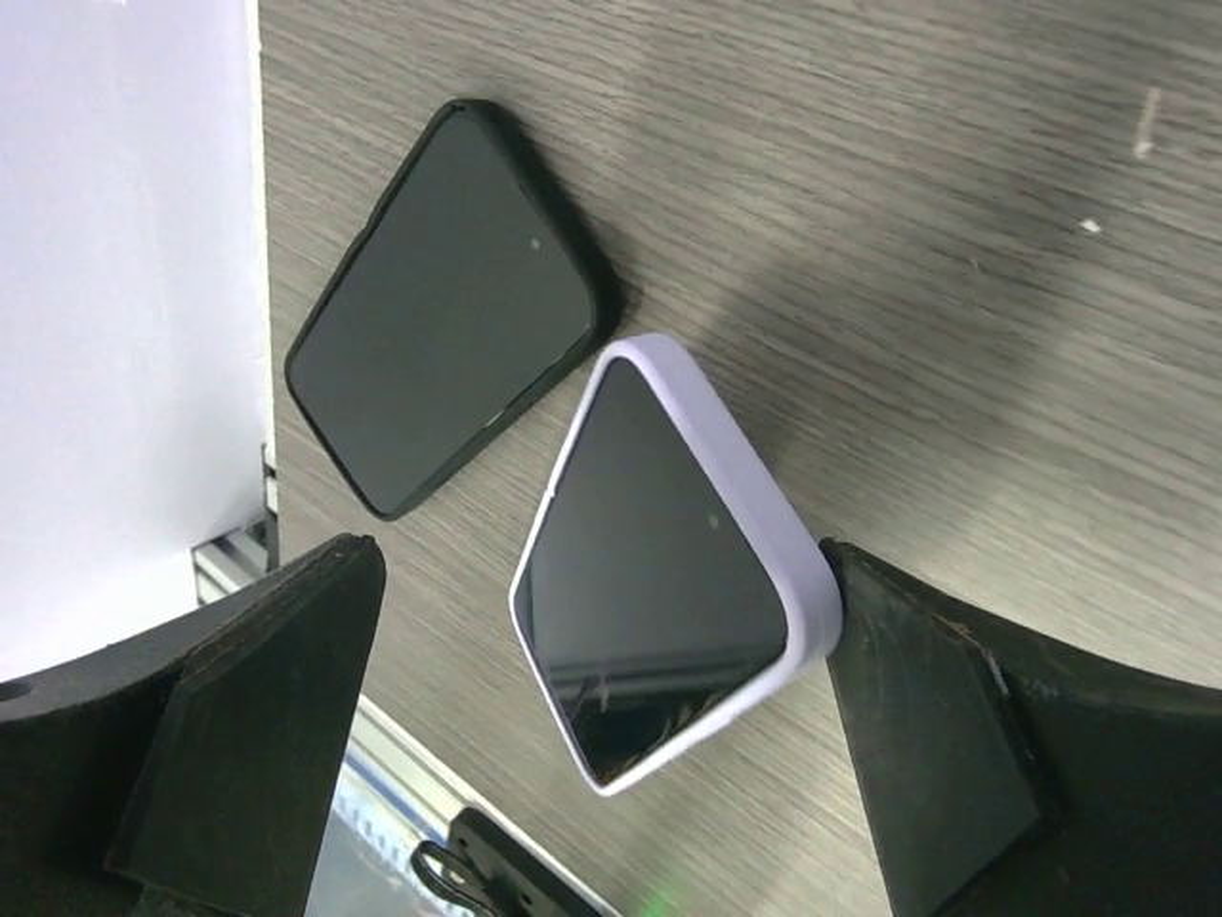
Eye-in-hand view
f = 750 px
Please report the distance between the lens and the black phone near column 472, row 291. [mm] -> Approximately 213 millimetres
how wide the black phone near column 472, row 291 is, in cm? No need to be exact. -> Approximately 7 centimetres
